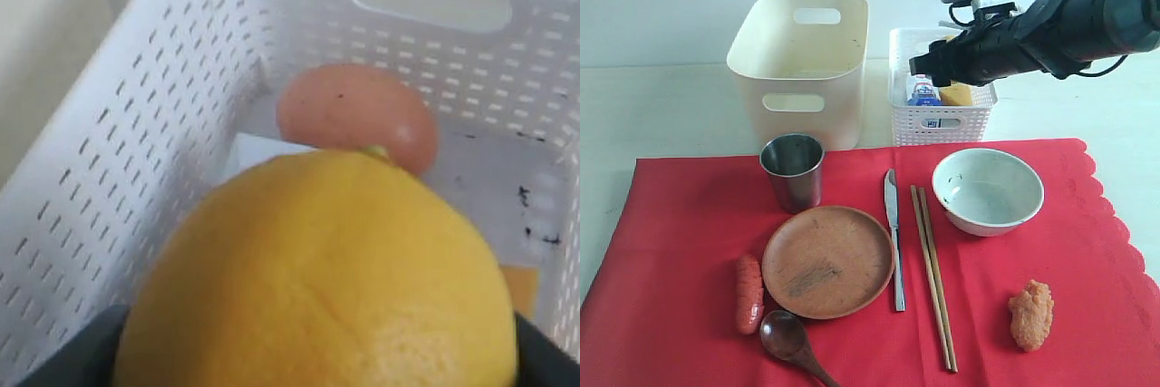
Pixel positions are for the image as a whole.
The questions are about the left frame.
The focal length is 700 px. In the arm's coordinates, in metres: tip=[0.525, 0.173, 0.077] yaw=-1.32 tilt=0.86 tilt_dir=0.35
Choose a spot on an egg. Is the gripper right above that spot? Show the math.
Egg: pixel (354, 112)
Spot straight below the gripper: (314, 358)
Gap right in the image ≈ 0.008 m
Gap up in the image ≈ 0.096 m
Image right, in the arm's axes = (cos(yaw), sin(yaw)) = (cos(-1.32), sin(-1.32)) = (0.248, -0.969)
Image up, in the arm's axes = (-sin(yaw), cos(yaw)) = (0.969, 0.248)
Move = gap right · image right + gap up · image up = 0.008 · (0.248, -0.969) + 0.096 · (0.969, 0.248) = (0.095, 0.016) m
Target = tip + move = (0.525, 0.173) + (0.095, 0.016) = (0.620, 0.189) m
Distance to move = √(0.095² + 0.016²) = 0.096 m
Lined up (within 0.02 m)? 0.096 ≥ 0.02, so no
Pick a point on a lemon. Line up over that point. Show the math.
Lemon: pixel (316, 346)
Spot straight below the gripper: (314, 358)
Gap right in the image ≈ 0.004 m
Gap up in the image ≈ -0.008 m
Image right, in the arm's axes = (cos(yaw), sin(yaw)) = (cos(-1.32), sin(-1.32)) = (0.248, -0.969)
Image up, in the arm's axes = (-sin(yaw), cos(yaw)) = (0.969, 0.248)
Move = gap right · image right + gap up · image up = 0.004 · (0.248, -0.969) + (-0.008) · (0.969, 0.248) = (-0.007, -0.006) m
Target = tip + move = (0.525, 0.173) + (-0.007, -0.006) = (0.518, 0.167) m
Distance to move = √((-0.007)² + (-0.006)²) = 0.009 m
Lined up to begin with (within 0.02 m)? 0.009 < 0.02, so yes
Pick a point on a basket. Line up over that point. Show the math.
Basket: pixel (139, 132)
Spot straight below the gripper: (314, 358)
Gap right in the image ≈ -0.055 m
Gap up in the image ≈ 0.078 m
Image right, in the arm's axes = (cos(yaw), sin(yaw)) = (cos(-1.32), sin(-1.32)) = (0.248, -0.969)
Image up, in the arm's axes = (-sin(yaw), cos(yaw)) = (0.969, 0.248)
Move = gap right · image right + gap up · image up = -0.055 · (0.248, -0.969) + 0.078 · (0.969, 0.248) = (0.062, 0.073) m
Target = tip + move = (0.525, 0.173) + (0.062, 0.073) = (0.587, 0.246) m
Distance to move = √(0.062² + 0.073²) = 0.096 m
Lined up to begin with (within 0.02 m)? 0.096 ≥ 0.02, so no
